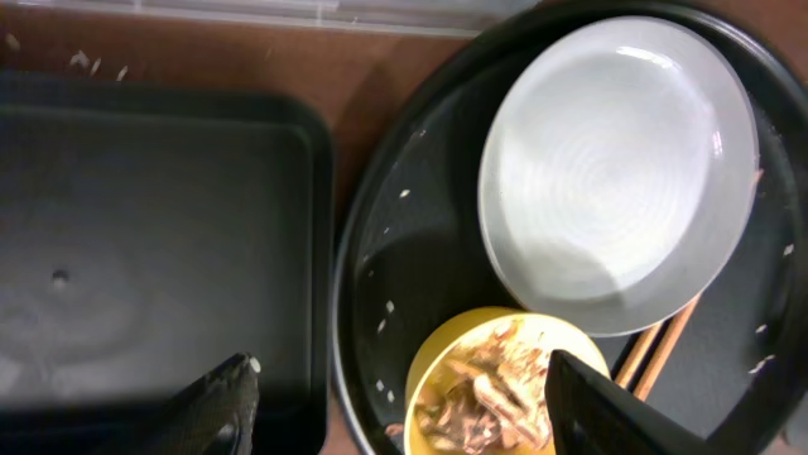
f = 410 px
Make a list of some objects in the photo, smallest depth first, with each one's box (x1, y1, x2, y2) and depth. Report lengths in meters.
1. rectangular black tray: [0, 73, 333, 454], 0.217 m
2. yellow bowl: [404, 307, 609, 455], 0.234 m
3. round black tray: [332, 1, 808, 454], 0.248 m
4. white plate: [478, 18, 758, 335], 0.265 m
5. wooden chopstick: [615, 322, 663, 388], 0.287 m
6. wooden chopstick: [634, 294, 701, 401], 0.290 m

